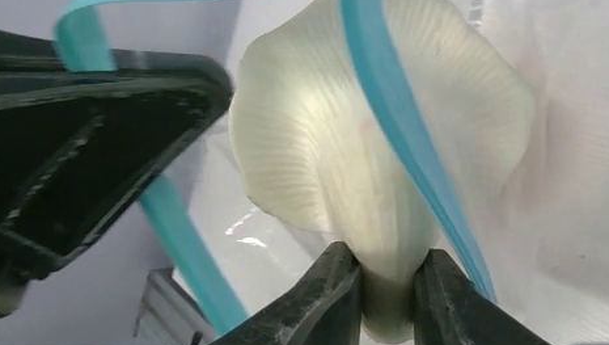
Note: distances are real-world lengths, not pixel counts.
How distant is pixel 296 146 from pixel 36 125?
8.3 centimetres

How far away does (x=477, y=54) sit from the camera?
14.0 cm

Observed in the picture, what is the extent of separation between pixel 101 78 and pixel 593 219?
25.1cm

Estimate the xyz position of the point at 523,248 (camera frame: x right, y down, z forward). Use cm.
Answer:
(13.2, 4.6, 32.3)

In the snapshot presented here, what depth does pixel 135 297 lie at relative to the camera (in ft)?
2.481

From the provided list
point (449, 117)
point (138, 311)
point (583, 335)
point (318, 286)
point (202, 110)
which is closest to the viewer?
point (318, 286)

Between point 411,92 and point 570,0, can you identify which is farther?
point 570,0

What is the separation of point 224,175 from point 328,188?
0.484 m

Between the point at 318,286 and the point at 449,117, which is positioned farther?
the point at 449,117

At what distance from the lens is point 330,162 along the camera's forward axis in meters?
0.138

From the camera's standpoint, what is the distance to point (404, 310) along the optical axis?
0.419 feet

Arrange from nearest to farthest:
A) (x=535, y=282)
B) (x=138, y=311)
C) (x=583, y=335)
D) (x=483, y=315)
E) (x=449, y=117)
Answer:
(x=483, y=315) → (x=449, y=117) → (x=583, y=335) → (x=535, y=282) → (x=138, y=311)

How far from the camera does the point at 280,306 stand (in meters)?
0.103

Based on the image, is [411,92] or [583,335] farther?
[583,335]

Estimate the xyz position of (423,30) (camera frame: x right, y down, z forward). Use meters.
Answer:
(0.030, -0.036, 0.141)

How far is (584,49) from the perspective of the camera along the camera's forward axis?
0.309m

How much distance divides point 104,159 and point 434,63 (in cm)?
10.8

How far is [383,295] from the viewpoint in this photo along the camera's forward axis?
0.416 feet

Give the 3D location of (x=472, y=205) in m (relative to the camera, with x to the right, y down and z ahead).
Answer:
(0.040, 0.008, 0.131)

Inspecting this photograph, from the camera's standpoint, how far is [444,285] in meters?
0.110

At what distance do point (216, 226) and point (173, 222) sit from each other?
409 mm

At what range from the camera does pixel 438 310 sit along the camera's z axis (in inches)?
3.85

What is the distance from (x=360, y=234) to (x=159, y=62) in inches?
3.65
